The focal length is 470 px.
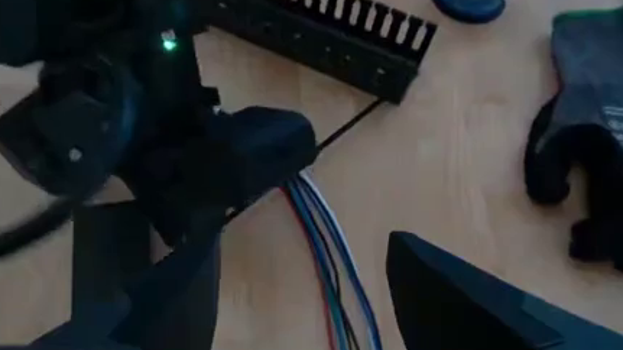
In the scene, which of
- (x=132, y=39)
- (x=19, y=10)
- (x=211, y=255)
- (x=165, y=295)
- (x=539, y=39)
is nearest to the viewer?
(x=165, y=295)

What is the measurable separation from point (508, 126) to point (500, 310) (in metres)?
0.35

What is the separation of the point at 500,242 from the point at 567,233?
0.164 feet

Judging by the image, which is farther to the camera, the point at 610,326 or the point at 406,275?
the point at 610,326

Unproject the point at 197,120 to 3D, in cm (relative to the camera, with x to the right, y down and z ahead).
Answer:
(-6.0, -2.8, 23.9)

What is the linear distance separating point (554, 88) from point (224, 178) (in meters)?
0.33

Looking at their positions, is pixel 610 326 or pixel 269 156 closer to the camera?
pixel 269 156

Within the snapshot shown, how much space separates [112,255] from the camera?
0.31 meters

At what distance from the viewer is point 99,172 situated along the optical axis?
0.19 meters

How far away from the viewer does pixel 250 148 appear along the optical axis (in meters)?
0.20

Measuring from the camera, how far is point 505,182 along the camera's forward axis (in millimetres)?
371

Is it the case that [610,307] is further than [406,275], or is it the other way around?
[610,307]

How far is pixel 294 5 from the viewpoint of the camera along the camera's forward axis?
413 mm

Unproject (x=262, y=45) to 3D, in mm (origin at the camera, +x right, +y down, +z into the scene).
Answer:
(-44, -113, 407)

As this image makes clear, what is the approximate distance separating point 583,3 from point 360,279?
1.146 ft

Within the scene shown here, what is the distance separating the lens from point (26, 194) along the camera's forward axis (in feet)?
1.07

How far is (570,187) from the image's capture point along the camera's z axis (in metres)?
0.35

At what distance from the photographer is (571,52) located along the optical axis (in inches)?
16.29

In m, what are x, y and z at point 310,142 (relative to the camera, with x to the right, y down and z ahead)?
(-0.001, -0.016, 0.229)

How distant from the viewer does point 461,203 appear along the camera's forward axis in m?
0.36

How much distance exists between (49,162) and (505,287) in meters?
0.18

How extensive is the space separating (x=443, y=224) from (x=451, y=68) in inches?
5.75

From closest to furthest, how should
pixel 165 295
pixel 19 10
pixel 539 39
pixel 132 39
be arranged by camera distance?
pixel 165 295, pixel 19 10, pixel 132 39, pixel 539 39
